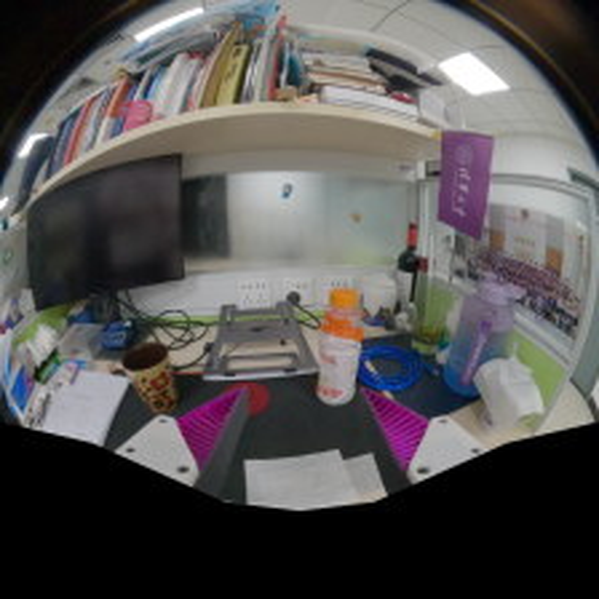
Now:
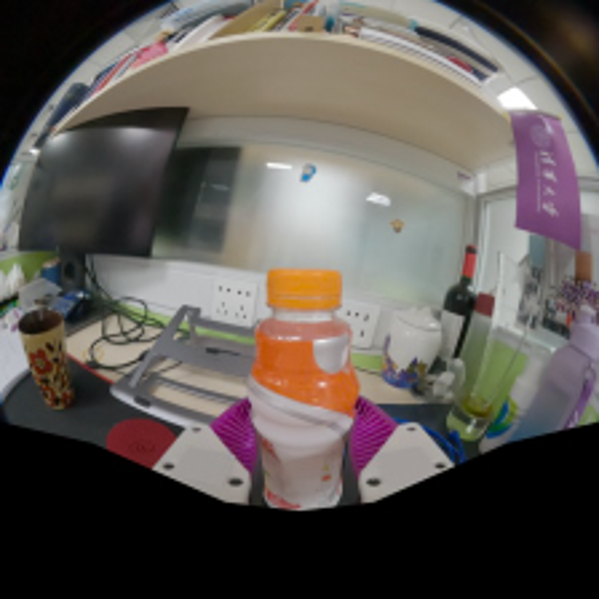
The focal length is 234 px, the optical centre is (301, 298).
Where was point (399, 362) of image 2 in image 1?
[372, 310]
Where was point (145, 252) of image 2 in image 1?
[181, 275]
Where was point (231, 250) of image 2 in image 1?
[239, 256]
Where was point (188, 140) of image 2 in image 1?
[184, 177]
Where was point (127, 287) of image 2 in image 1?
[163, 304]
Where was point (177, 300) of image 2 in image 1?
[210, 302]
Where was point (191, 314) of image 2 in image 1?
[230, 310]
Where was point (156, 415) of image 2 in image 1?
[244, 378]
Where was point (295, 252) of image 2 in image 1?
[288, 250]
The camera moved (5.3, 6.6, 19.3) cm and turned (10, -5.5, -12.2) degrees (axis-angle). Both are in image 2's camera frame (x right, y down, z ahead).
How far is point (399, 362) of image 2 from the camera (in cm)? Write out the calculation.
Same point in image 1: (372, 310)
Lens distortion: too large to triangulate
Depth ≈ 33.9 cm
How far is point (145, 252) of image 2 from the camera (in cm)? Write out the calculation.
Same point in image 1: (181, 275)
Lens distortion: too large to triangulate
Depth ≈ 35.7 cm
